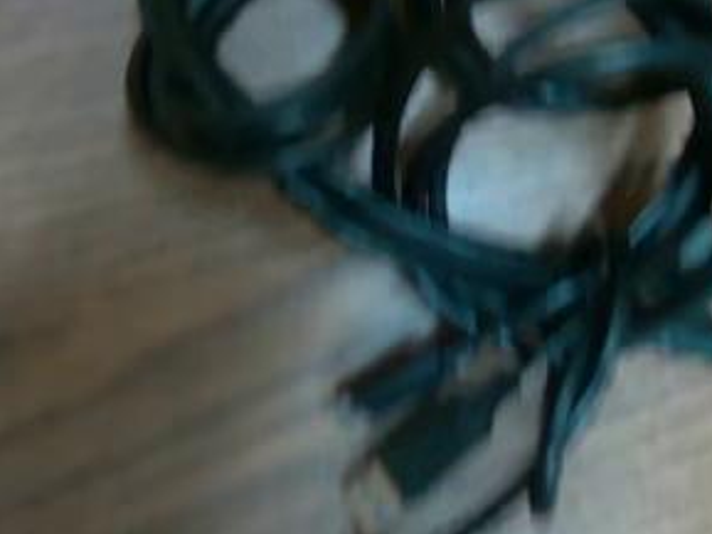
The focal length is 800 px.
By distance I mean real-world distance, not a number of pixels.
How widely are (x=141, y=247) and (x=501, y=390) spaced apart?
0.085 m

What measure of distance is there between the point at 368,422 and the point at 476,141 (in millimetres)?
71

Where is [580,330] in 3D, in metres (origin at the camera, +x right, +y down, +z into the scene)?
(0.047, 0.013, 0.162)

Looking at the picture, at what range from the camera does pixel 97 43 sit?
183mm

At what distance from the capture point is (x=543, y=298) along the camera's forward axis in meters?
0.162

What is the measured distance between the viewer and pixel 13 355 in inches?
7.28

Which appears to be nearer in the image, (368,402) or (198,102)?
(198,102)

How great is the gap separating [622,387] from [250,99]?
0.111 m

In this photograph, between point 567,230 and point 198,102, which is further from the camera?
point 567,230

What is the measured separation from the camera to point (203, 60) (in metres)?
0.152

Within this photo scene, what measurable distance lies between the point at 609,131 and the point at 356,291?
7.2 centimetres

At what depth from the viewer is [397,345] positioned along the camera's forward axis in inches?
7.41

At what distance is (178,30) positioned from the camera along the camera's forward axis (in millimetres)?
155

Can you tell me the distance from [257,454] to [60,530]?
4.6cm

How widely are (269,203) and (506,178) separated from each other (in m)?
0.055

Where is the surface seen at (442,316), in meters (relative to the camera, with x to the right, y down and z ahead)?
(0.021, 0.012, 0.188)

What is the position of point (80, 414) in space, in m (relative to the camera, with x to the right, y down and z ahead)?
(-0.060, 0.033, 0.186)

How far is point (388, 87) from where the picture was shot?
162 mm

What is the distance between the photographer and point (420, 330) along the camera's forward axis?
188 mm

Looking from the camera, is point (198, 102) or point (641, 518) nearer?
point (198, 102)

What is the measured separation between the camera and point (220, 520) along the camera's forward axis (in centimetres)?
18.8
